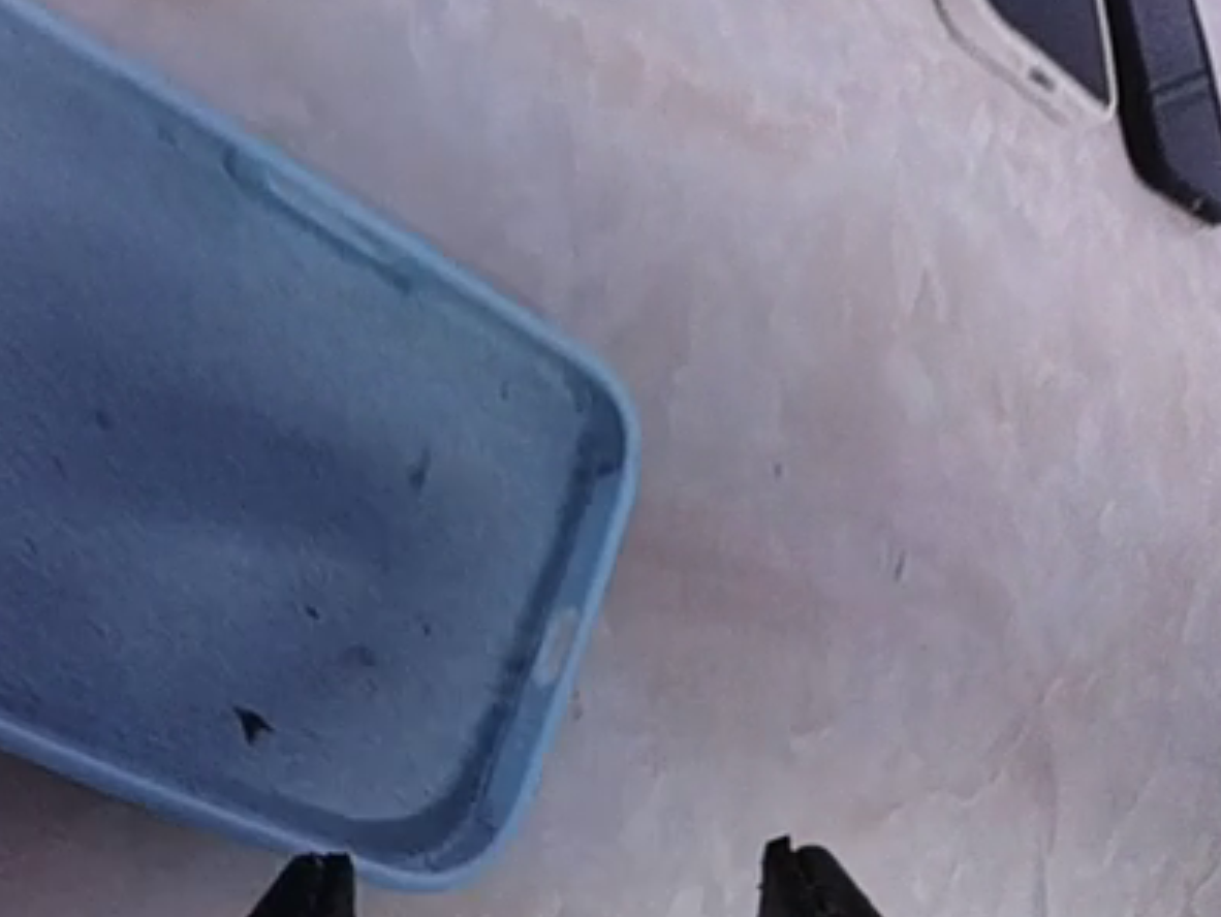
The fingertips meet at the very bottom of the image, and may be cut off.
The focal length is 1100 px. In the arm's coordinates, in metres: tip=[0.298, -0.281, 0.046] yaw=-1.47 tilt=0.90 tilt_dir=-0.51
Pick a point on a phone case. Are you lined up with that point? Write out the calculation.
Phone case: pixel (7, 394)
Where the gripper would land if lowered straight down: (354, 828)
Gap right in the image: about -0.045 m
Gap up in the image: about 0.052 m
Image right, in the arm's axes = (cos(yaw), sin(yaw)) = (cos(-1.47), sin(-1.47)) = (0.101, -0.995)
Image up, in the arm's axes = (-sin(yaw), cos(yaw)) = (0.995, 0.101)
Move = gap right * image right + gap up * image up = -0.045 * (0.101, -0.995) + 0.052 * (0.995, 0.101) = (0.047, 0.050) m
Goal = tip + move = (0.298, -0.281) + (0.047, 0.050) = (0.345, -0.231) m
Distance to move = sqrt(0.047^2 + 0.050^2) = 0.069 m
Lined up (within 0.02 m)? 0.069 >= 0.02, so no
